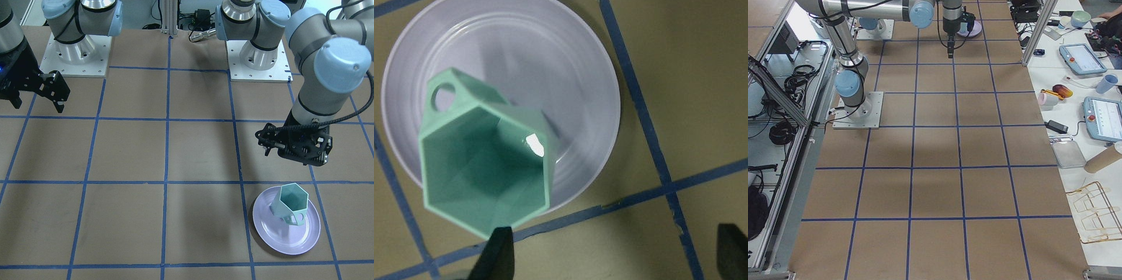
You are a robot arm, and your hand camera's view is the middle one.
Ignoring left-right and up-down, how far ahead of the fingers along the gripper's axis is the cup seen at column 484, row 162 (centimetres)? 12.0 cm.
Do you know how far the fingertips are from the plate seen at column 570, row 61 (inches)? 6.5 in.
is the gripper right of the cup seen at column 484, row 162 Yep.
